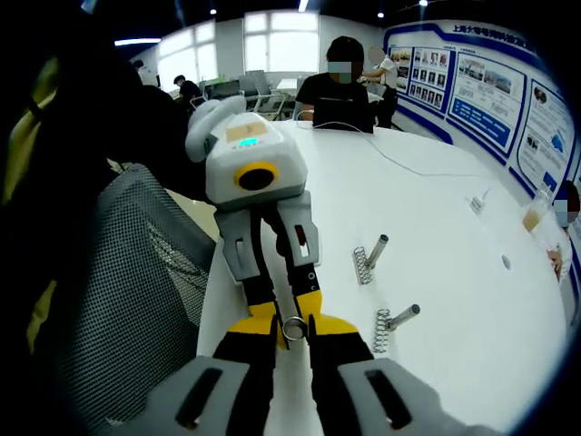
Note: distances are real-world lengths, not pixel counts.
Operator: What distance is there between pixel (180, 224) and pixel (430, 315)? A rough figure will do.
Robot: 35 cm
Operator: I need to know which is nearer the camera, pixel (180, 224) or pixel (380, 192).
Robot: Pixel (180, 224)
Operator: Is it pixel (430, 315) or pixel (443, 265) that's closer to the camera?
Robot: Pixel (430, 315)
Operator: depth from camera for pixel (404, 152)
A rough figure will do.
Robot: 52 cm
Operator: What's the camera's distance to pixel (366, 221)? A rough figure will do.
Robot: 30 cm
